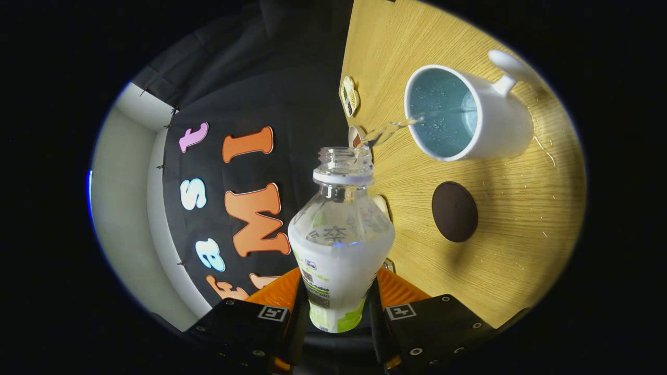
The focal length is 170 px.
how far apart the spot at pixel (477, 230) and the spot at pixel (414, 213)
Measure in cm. Looks like 19.1 cm.
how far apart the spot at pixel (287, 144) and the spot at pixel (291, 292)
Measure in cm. Looks like 78.5 cm.
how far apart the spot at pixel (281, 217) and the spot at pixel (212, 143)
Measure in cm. Looks like 68.2 cm.
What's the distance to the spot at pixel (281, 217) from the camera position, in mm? It's 734 mm away.
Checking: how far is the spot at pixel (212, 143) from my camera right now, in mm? The depth is 775 mm.
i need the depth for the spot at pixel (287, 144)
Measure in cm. Depth: 76.4 cm.
